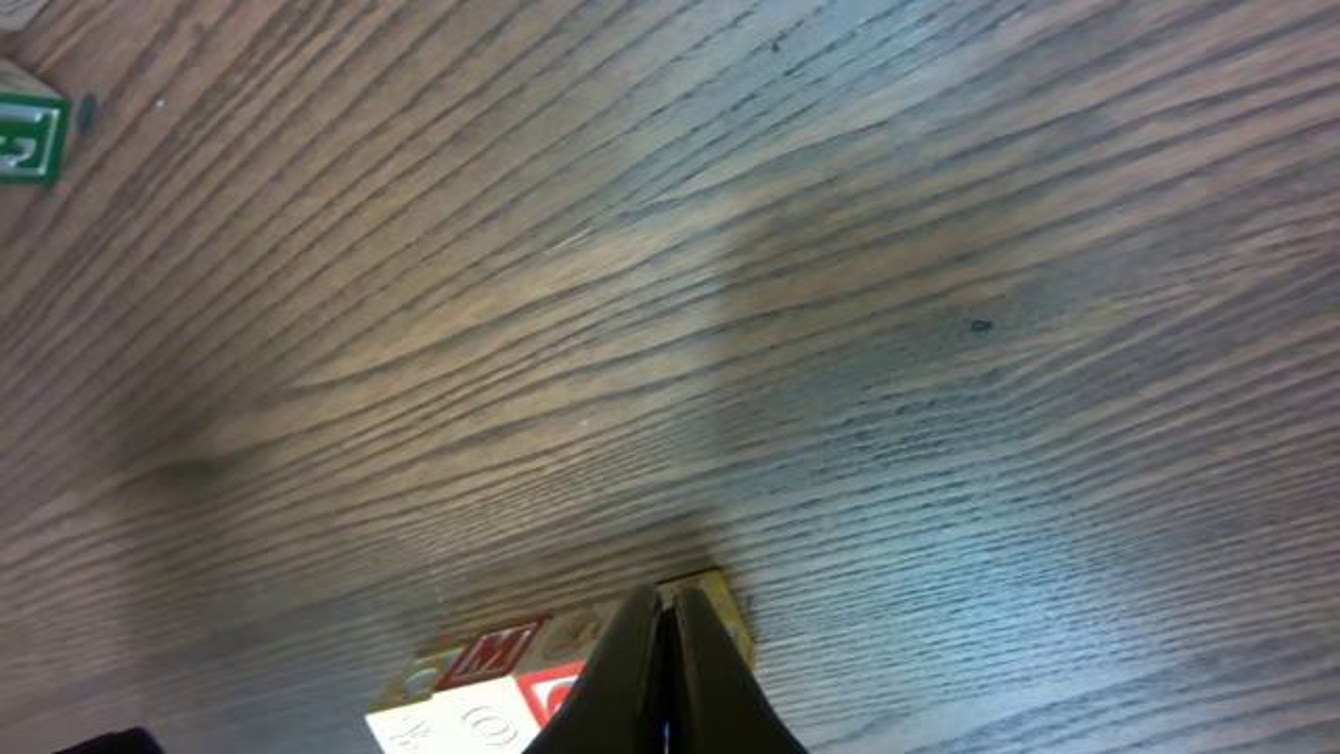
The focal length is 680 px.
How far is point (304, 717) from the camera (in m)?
0.264
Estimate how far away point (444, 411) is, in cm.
20.8
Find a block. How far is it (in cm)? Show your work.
Location: (34, 107)
Opposite edges: (34, 78), (34, 183)
Span in pixels = 183 − 78 = 105 px
True span ≈ 3.2 cm
Distance from the camera = focal length × true span ÷ span in pixels = 680 × 3.2 ÷ 105 = 20.7 cm
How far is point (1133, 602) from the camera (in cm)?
17.3
